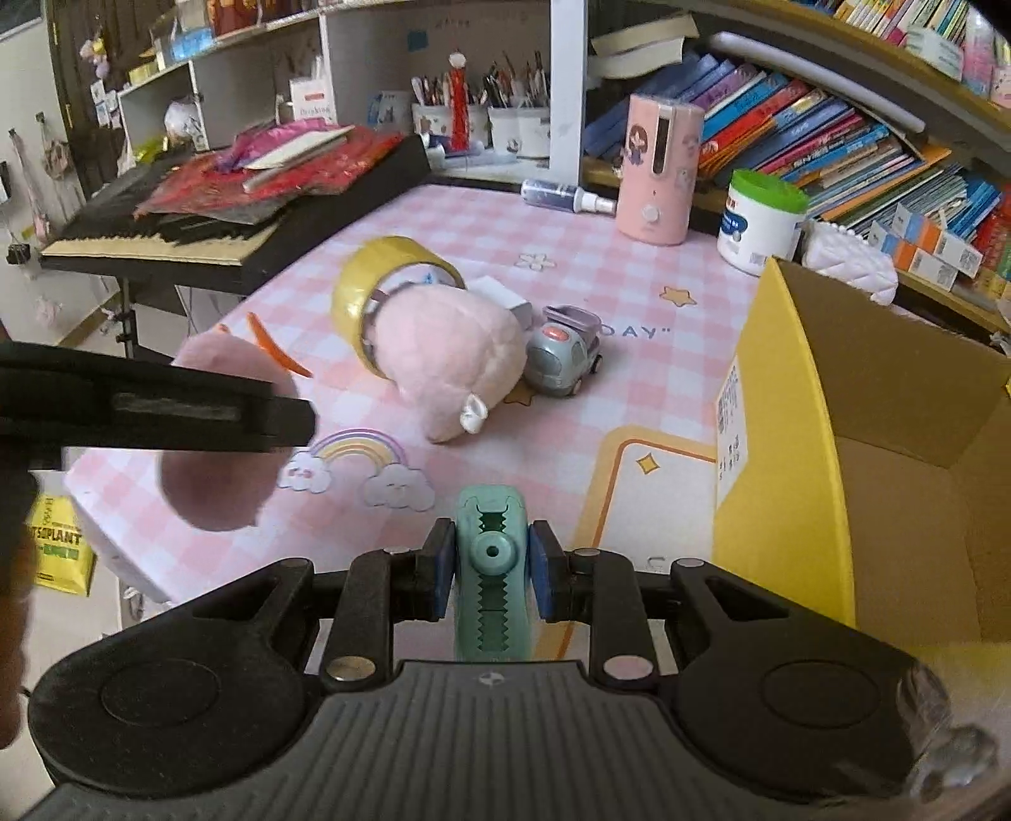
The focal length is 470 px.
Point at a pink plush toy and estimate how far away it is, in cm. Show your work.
Position in the image: (450, 348)
Endpoints: (398, 387), (508, 311)
Size in pixels = sqrt((508 - 398)**2 + (387 - 311)**2) = 134 px
Actual size ~ 7.8 cm
Depth = focal length * actual size / size in pixels = 470 * 7.8 / 134 = 27.4 cm
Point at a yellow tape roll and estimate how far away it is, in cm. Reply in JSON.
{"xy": [380, 257], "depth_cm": 28.5}
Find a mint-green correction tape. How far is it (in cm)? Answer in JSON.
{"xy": [493, 623], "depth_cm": 11.4}
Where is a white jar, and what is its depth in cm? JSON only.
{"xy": [763, 215], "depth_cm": 40.2}
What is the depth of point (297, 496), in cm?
26.8
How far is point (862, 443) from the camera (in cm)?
28.0
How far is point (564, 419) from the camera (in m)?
0.308
